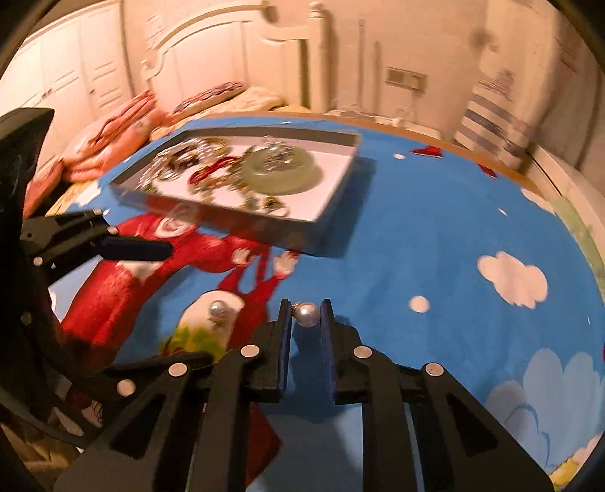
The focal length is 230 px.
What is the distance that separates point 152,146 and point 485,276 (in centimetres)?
56.8

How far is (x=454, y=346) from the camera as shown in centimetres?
11.3

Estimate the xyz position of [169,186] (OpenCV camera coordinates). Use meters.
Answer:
(-0.170, -0.080, 0.250)

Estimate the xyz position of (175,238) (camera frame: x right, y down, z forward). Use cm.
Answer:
(-11.5, -1.0, 18.7)

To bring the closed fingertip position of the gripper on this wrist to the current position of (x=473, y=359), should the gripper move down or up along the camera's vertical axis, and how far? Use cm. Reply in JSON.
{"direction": "down", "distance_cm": 3.2}

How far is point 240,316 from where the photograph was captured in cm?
13.8

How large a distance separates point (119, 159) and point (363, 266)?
1.193 meters

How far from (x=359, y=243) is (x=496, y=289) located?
12.1 cm

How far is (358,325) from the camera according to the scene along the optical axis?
0.131 m

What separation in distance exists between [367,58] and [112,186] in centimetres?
103.6

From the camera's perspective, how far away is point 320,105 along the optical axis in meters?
0.942

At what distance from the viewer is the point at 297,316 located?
12.0cm

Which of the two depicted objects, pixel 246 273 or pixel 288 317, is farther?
pixel 246 273

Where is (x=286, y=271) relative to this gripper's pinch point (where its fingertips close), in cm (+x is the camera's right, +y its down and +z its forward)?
(-1.3, -2.2, 3.1)

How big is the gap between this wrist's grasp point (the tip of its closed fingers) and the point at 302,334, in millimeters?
13

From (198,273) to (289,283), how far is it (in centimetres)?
7.0

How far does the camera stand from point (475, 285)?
14.1 centimetres

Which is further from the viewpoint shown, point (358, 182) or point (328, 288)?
point (358, 182)

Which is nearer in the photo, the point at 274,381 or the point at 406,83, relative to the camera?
the point at 274,381

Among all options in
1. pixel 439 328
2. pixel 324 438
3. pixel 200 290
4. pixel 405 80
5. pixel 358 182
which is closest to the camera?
pixel 324 438

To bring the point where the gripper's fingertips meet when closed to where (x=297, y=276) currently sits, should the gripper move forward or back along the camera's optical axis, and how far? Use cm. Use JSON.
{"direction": "forward", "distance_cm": 2.8}

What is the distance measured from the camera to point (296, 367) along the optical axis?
0.382ft

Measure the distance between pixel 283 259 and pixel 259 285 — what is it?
0.085ft

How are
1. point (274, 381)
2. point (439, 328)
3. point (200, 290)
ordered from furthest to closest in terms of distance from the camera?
1. point (200, 290)
2. point (439, 328)
3. point (274, 381)

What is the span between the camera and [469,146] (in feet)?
1.750

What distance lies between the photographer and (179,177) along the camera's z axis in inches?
10.30

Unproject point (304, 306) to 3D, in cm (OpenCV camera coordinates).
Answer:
(0.0, 3.0, 12.0)
